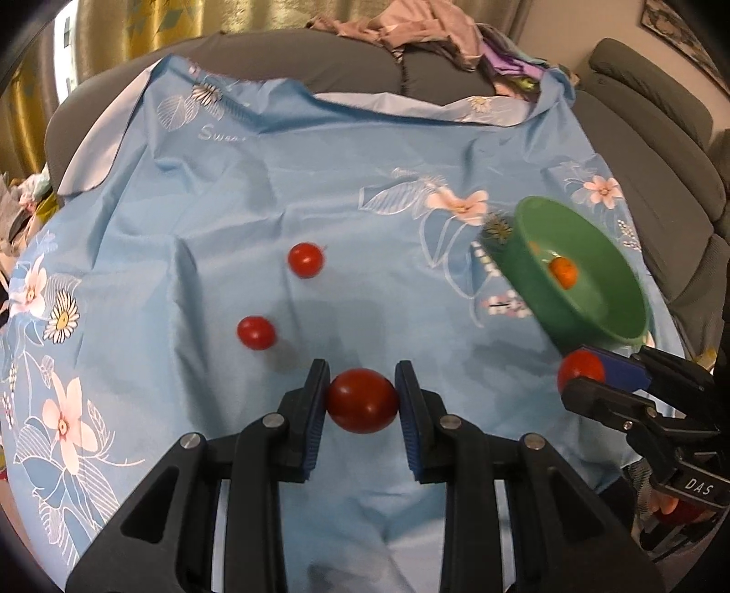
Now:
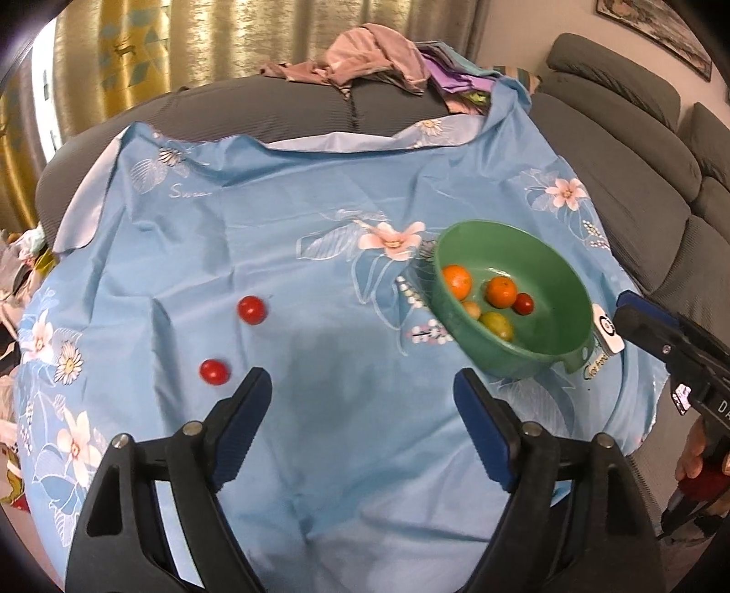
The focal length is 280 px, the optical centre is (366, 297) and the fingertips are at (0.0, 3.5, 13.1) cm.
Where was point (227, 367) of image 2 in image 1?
[273, 327]
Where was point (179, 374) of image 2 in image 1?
[206, 333]
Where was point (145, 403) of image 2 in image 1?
[161, 370]
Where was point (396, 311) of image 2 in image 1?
[468, 278]
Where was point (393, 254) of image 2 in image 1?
[463, 218]
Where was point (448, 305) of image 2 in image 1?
[533, 277]
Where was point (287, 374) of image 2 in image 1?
[349, 340]
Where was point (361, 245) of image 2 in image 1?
[430, 204]
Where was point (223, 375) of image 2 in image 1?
[268, 337]
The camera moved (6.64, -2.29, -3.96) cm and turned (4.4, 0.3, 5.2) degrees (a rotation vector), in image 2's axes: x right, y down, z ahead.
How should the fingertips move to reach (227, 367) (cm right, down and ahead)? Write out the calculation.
In image 1: (273, 327)
Lens distortion: too large to triangulate
Estimated depth ≈ 25.0 cm
Right of the camera ≈ -13.9 cm
Down from the camera ≈ 6.9 cm
Offset = (right, down, depth) - fingertips = (-13.9, 6.9, 25.0) - (0.0, 3.5, 13.1) = (-13.9, 3.4, 11.9) cm
Would the fingertips close on that exact spot? no
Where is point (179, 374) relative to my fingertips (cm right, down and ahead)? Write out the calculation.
In image 1: (206, 333)
Lens distortion: too large to triangulate
Estimated depth ≈ 23.0 cm
Right of the camera ≈ -19.0 cm
Down from the camera ≈ 7.7 cm
Offset = (right, down, depth) - fingertips = (-19.0, 7.7, 23.0) - (0.0, 3.5, 13.1) = (-19.0, 4.2, 9.9) cm
Would the fingertips close on that exact spot? no
